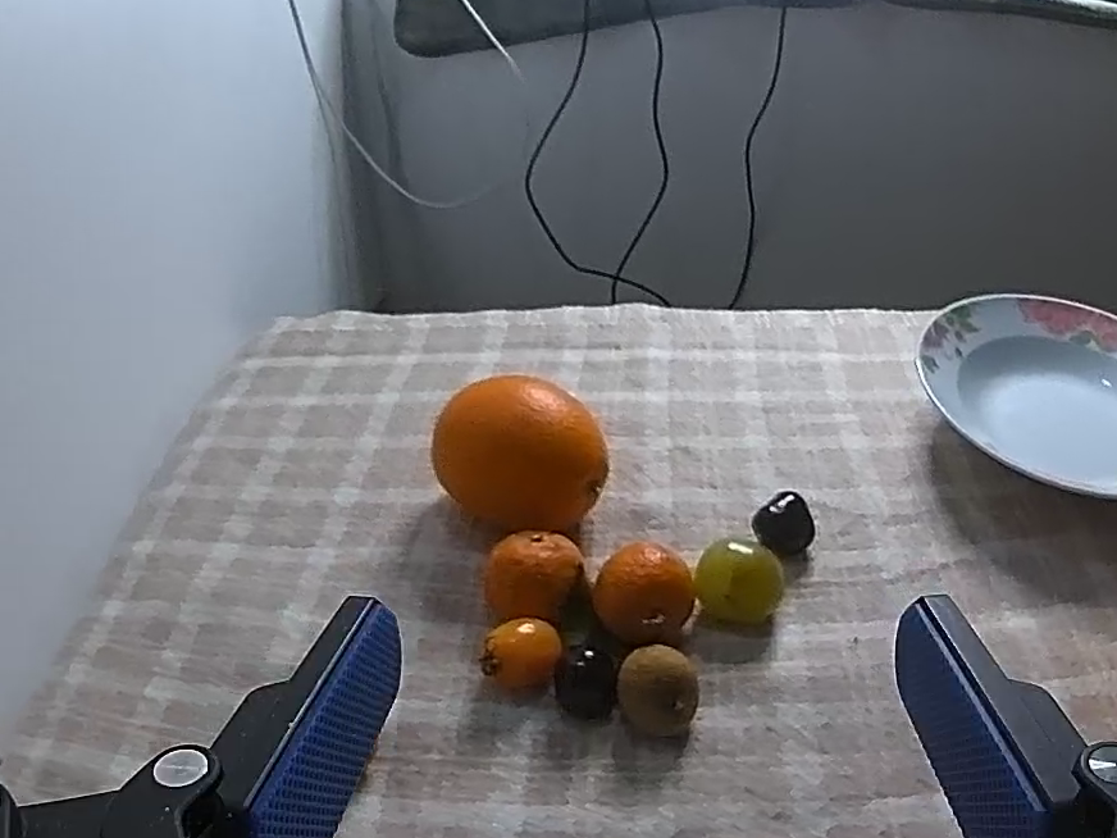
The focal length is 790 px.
[request] Is the green grape narrow enough relative to a 0.08 m gripper opening? Yes or no?
[reply] Yes.
[request] Is the tiny orange fruit at (646, 600) broader than 0.09 m? Yes or no?
[reply] No.
[request] To be horizontally centred in the wrist-camera photo, does the green grape need to move right or left?
[reply] Left.
[request] Relative to the tiny orange fruit at (646, 600), where is the green grape at (738, 577) along the camera's left/right, up/down and forward/back axes? Roughly is fine.
[reply] Right 0.03 m / up 0.01 m / forward 0.01 m.
